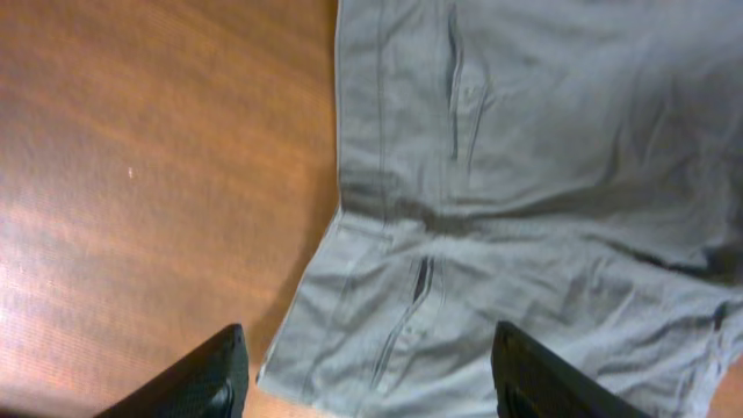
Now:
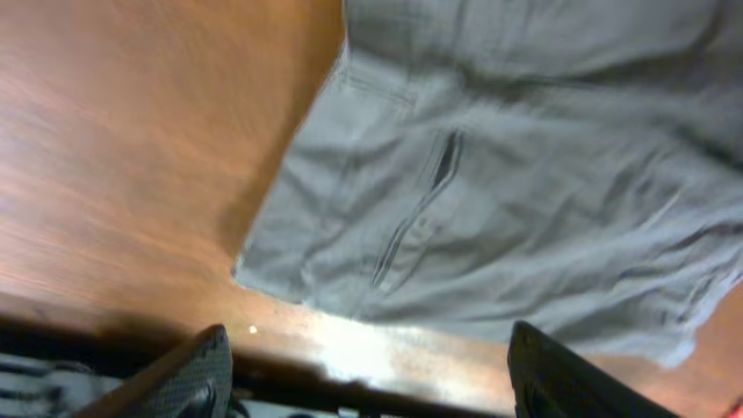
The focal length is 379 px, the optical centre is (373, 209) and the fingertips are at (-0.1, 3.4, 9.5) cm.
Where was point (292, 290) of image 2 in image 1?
[305, 393]
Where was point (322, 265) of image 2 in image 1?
[328, 370]
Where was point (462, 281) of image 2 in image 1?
[450, 381]
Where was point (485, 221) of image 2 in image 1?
[463, 326]
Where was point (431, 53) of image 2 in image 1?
[401, 203]
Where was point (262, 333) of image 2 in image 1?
out of view
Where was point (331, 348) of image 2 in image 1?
out of view
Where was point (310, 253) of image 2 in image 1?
[319, 360]
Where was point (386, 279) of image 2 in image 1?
[382, 380]
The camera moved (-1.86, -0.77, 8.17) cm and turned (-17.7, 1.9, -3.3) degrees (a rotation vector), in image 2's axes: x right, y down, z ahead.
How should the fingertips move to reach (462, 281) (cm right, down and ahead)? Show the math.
Same point in image 1: (450, 381)
Lens distortion: small
With the camera's turn undone = (450, 381) rotated by (17.7, -1.9, 3.3) degrees = (425, 256)
Parallax in x = 425 − 462 = -37 px
Pixels from centre = 425 − 373 = 52 px
Depth = (focal length × move right − pixels from centre × move ahead) / parallax = (379 × (-1.86) − 52 × 8.17) / (-37) = (-704.94 − 424.84) / (-37) = -1129.78 / (-37) = 30.5 cm
Right of the camera = (x − centre x) × depth / focal length = (462 − 373) × 30.5 / 379 = 7.2 cm
Down from the camera = (y − centre y) × depth / focal length = (281 − 209) × 30.5 / 379 = 5.8 cm
Offset = (right, down, depth) − fingertips = (7.2, 5.8, 30.5) − (-0.1, 3.4, 9.5) = (7.3, 2.4, 21.0) cm
Would closing now pinch that exact spot? no
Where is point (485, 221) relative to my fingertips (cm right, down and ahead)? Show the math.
Same point in image 1: (463, 326)
Lens distortion: small
With the camera's turn undone = (463, 326) rotated by (17.7, -1.9, 3.3) degrees = (443, 209)
Parallax in x = 443 − 485 = -42 px
Pixels from centre = 443 − 373 = 70 px
Depth = (focal length × move right − pixels from centre × move ahead) / parallax = (379 × (-1.86) − 70 × 8.17) / (-42) = (-704.94 − 571.9) / (-42) = -1276.84 / (-42) = 30.4 cm
Right of the camera = (x − centre x) × depth / focal length = (485 − 373) × 30.4 / 379 = 9.0 cm
Down from the camera = (y − centre y) × depth / focal length = (221 − 209) × 30.4 / 379 = 1.0 cm
Offset = (right, down, depth) − fingertips = (9.0, 1.0, 30.4) − (-0.1, 3.4, 9.5) = (9.1, -2.4, 20.9) cm
Would closing now pinch that exact spot? no
